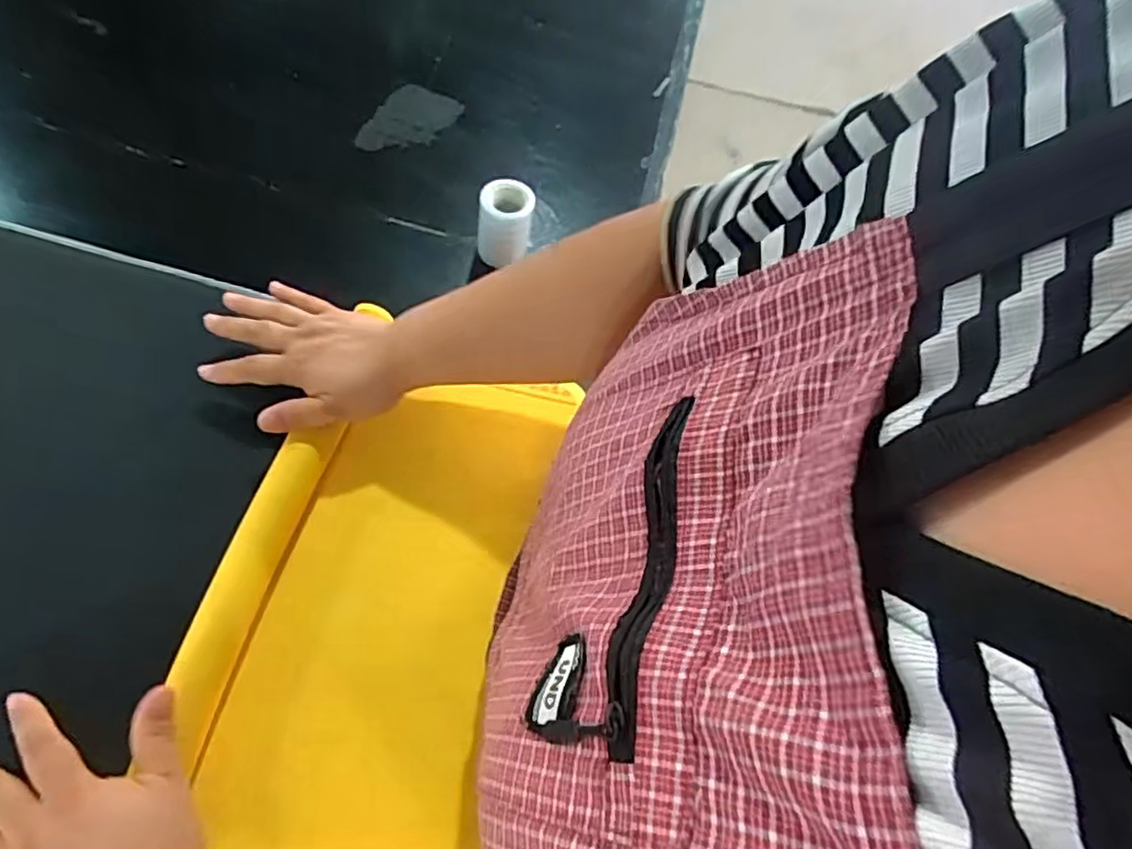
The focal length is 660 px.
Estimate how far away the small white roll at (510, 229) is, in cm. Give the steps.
Endpoints: (507, 178), (502, 268)
True size ≈ 8.6 cm
Size in the image = √((507 - 502)² + (268 - 178)²) = 90 px
Distance = focal length · true size / size in the image = 660 · 8.6 / 90 = 63.1 cm
